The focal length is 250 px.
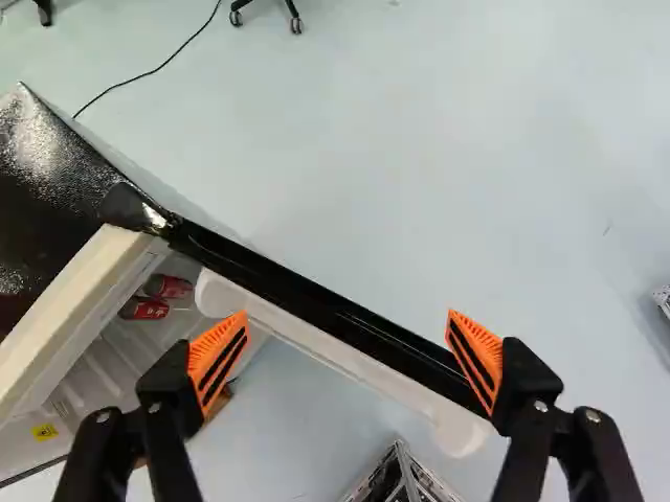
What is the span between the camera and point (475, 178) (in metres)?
1.135

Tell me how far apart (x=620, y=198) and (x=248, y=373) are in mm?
1766

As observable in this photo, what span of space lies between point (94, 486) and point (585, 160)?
1.671 metres

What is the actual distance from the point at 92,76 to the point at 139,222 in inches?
80.36

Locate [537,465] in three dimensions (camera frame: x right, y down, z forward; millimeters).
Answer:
(67, 71, 84)

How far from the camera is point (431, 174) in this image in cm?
115.5

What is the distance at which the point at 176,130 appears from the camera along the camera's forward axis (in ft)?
4.312

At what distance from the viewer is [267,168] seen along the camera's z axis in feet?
4.011

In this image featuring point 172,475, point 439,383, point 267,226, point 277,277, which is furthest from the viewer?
point 267,226

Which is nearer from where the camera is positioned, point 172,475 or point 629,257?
point 172,475

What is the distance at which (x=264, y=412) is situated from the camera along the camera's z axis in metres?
0.974

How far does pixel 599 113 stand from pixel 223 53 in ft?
6.618

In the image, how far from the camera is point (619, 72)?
4.016 ft

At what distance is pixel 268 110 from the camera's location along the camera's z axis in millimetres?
1307

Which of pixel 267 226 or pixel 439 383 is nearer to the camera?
pixel 439 383

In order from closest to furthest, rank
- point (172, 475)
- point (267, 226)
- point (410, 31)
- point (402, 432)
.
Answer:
point (172, 475), point (402, 432), point (267, 226), point (410, 31)

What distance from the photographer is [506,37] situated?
1.320m

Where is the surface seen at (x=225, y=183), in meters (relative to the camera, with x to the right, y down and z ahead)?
(-0.581, -0.383, 1.219)

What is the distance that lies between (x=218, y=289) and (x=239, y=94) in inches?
57.00

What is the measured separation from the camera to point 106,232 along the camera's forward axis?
289 mm

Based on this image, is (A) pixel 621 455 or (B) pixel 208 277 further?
(B) pixel 208 277

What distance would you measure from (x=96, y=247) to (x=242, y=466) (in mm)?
1031

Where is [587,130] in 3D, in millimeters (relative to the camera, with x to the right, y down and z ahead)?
(1157, -629, 1157)
